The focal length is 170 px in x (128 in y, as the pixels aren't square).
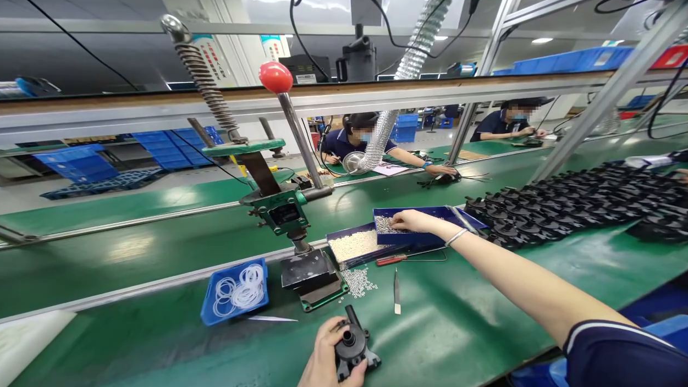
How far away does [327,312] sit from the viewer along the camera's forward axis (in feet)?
1.215

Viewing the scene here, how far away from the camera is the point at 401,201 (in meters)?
0.861

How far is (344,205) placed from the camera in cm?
98.5

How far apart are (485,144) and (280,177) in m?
1.854

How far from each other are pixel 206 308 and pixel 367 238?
0.412 meters

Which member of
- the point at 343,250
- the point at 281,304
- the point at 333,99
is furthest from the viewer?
the point at 343,250

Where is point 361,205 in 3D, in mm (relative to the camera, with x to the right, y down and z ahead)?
(98, 91, 936)

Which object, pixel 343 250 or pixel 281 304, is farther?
pixel 343 250

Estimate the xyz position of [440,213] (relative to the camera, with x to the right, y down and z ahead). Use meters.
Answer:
(0.292, 0.081, 0.513)

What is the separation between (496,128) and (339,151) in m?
1.599

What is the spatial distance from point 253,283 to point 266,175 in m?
0.409

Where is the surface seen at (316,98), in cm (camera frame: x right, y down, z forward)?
(-4.7, -21.5, 30.1)

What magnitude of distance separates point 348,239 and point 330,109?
17.71 inches

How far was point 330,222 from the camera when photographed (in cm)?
105.4

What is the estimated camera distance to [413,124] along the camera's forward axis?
4.152m

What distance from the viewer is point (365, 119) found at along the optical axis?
0.971 metres

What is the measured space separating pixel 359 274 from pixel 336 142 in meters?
1.126

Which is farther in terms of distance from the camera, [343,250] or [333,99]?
[343,250]

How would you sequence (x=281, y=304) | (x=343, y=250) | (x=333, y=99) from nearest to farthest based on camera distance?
(x=333, y=99) → (x=281, y=304) → (x=343, y=250)

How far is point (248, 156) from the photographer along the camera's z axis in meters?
0.189

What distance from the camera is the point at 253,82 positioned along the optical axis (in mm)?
2751

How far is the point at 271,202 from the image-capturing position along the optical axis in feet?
0.755
